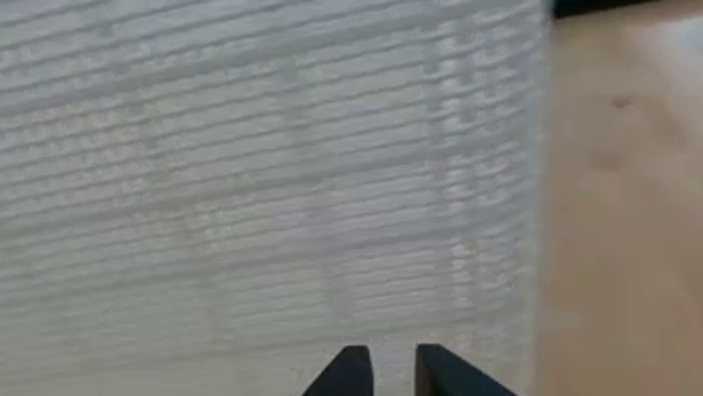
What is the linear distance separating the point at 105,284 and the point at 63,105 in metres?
0.046

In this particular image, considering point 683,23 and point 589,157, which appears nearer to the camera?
point 589,157

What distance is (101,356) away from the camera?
16.6 cm

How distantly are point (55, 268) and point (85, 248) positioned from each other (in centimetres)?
1.0

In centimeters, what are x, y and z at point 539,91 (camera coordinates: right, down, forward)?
(3.8, -2.1, 13.4)

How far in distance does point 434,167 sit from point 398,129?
1.2 cm

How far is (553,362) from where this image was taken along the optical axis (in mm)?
268

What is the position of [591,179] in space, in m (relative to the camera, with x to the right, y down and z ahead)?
(0.139, -0.010, 0.386)

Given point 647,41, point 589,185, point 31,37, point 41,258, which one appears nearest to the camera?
point 31,37

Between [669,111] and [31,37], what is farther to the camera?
[669,111]

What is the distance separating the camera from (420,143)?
132mm

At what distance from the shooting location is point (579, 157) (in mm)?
410

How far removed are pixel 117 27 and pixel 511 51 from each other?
7.2 centimetres

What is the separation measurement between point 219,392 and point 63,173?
0.244 ft

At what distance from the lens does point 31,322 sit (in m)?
0.159

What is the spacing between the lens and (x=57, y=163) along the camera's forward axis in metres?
0.133

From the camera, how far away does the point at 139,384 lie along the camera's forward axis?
172mm

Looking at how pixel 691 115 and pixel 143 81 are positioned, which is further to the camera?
pixel 691 115

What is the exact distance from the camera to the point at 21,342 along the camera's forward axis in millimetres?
163

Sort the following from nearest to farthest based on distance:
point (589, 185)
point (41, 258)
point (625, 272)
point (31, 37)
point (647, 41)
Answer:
point (31, 37)
point (41, 258)
point (625, 272)
point (589, 185)
point (647, 41)

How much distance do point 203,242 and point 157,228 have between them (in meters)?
0.011

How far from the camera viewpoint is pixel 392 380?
0.170 metres

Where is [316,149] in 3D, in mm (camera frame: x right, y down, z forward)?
(-7, -9, 132)
